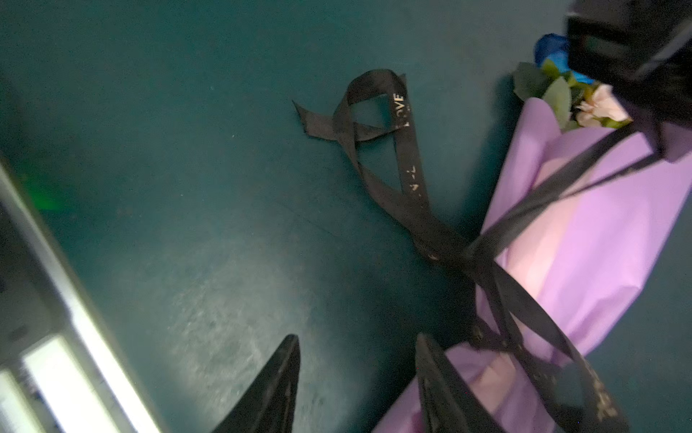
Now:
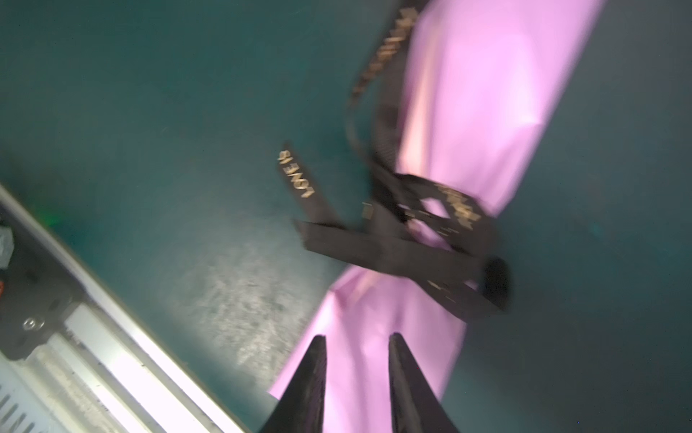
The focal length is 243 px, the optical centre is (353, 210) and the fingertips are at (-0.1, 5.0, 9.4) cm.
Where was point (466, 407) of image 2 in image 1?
out of view
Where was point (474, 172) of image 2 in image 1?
[572, 313]
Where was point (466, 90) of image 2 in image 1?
[584, 233]
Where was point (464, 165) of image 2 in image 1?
[566, 304]
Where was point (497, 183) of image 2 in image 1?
[590, 331]
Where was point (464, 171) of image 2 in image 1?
[565, 310]
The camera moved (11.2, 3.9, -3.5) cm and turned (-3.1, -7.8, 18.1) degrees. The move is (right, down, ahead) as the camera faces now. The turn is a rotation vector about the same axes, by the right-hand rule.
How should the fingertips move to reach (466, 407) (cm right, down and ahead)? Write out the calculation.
Same point in image 1: out of view, so can't triangulate
Depth by eye ≈ 21.5 cm
Right of the camera ≈ 9.9 cm
Down from the camera ≈ 16.4 cm
Offset = (right, down, depth) - fingertips = (9.9, 16.4, 21.5) - (-0.1, 5.0, 9.4) = (10.0, 11.4, 12.1) cm
Would closing now pinch that exact spot? no
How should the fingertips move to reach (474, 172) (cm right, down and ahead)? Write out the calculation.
Same point in image 1: (572, 313)
Lens distortion: small
Corrected for the turn = (572, 313) rotated by (3.1, 7.8, -18.1) degrees = (660, 225)
Disparity in x = 660 - 474 = 186 px
Pixels from centre = 660 - 353 = 307 px
Depth = (focal length · move right - pixels from centre · move ahead) / disparity = (243 · 11.2 - 307 · (-3.5)) / 186 = (2721.6 - (-1074.5)) / 186 = 3796.1 / 186 = 20.4 cm
Right of the camera ≈ 10.1 cm
Down from the camera ≈ -3.0 cm
Offset = (right, down, depth) - fingertips = (10.1, -3.0, 20.4) - (-0.1, 5.0, 9.4) = (10.2, -8.0, 11.0) cm
Would closing now pinch that exact spot? no
